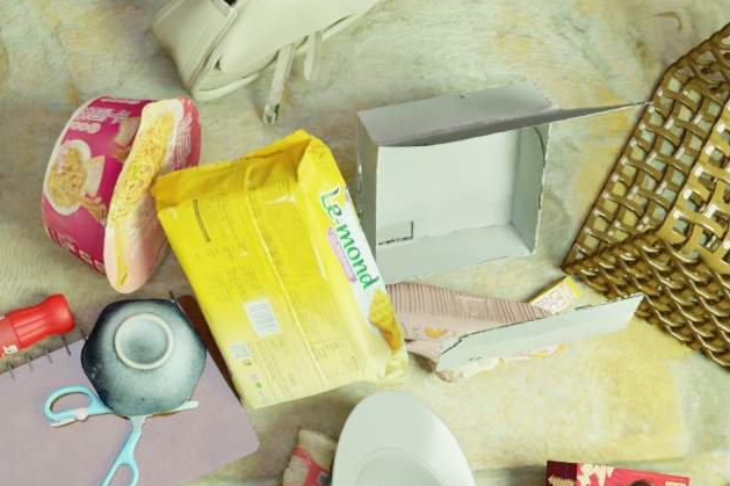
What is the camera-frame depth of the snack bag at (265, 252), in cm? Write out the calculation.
Edges: (235, 158), (325, 392)
True span parallel to the image plane ≈ 21.2 cm
Span in the image = √((325 - 235)² + (392 - 158)²) = 251 px
Focal length ≈ 1060 px
Depth = focal length × true span / span in the image = 1060 × 21.2 / 251 = 89.5 cm
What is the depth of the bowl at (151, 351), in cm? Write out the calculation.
Edges: (80, 356), (207, 356)
True span parallel to the image plane ≈ 11.0 cm
Span in the image = 207 - 80 = 127 px
Depth = focal length × true span / span in the image = 1060 × 11.0 / 127 = 91.8 cm
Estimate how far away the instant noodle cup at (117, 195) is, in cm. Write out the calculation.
Edges: (121, 97), (121, 293)
True span parallel to the image plane ≈ 17.1 cm
Span in the image = 293 - 97 = 196 px
Depth = focal length × true span / span in the image = 1060 × 17.1 / 196 = 92.5 cm
